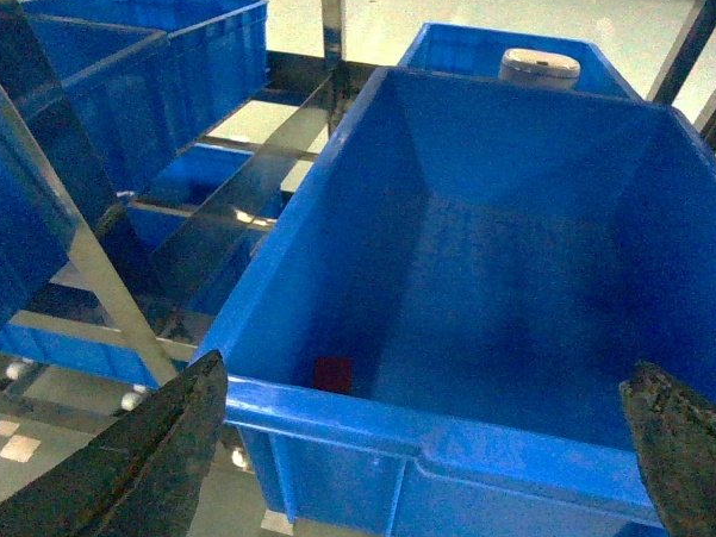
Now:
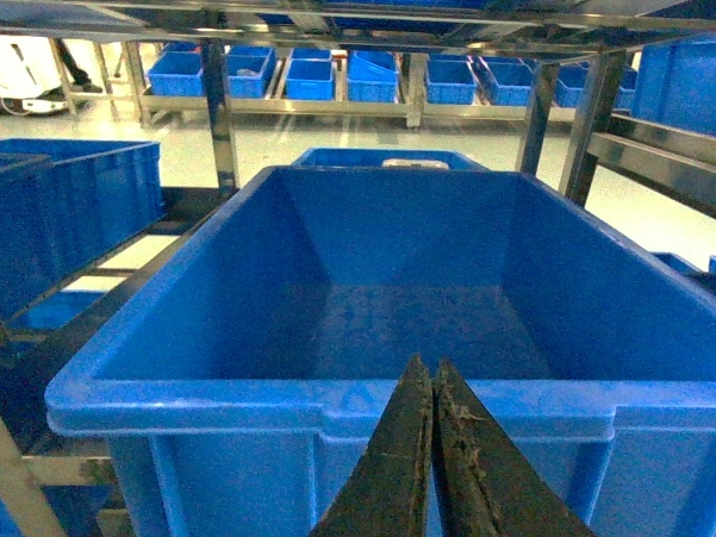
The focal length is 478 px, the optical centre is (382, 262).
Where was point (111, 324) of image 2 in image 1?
[238, 294]
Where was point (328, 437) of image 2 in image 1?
[423, 470]
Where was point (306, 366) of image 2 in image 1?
[395, 292]
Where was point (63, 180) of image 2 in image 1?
[178, 54]
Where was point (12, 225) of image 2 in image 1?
[135, 106]
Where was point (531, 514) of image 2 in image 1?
on the gripper
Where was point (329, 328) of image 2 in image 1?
[422, 249]
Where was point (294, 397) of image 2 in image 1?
[397, 429]
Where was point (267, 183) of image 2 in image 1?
[379, 93]
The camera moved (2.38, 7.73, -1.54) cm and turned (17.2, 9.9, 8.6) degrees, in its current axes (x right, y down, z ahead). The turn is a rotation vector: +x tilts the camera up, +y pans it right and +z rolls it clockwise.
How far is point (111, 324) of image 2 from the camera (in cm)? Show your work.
Same point in image 1: (238, 294)
Lens distortion: small
With the camera's turn undone = (238, 294) rotated by (-17.2, -9.9, -8.6) degrees = (145, 486)
Shift in y = 486 − 324 = 162 px
Pixels from centre = 486 − 262 = 224 px
Depth = (focal length × move down − pixels from centre × move ahead) ÷ shift = (478 × 7.73 − 224 × (-1.54)) ÷ 162 = (3694.94 − (-344.96)) ÷ 162 = 4039.9 ÷ 162 = 24.9 cm
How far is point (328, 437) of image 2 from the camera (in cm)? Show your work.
Same point in image 1: (423, 470)
Lens distortion: small
With the camera's turn undone = (423, 470) rotated by (-17.2, -9.9, -8.6) degrees = (389, 666)
Shift in y = 666 − 437 = 229 px
Pixels from centre = 666 − 262 = 404 px
Depth = (focal length × move down − pixels from centre × move ahead) ÷ shift = (478 × 7.73 − 404 × (-1.54)) ÷ 229 = (3694.94 − (-622.16)) ÷ 229 = 4317.1 ÷ 229 = 18.9 cm
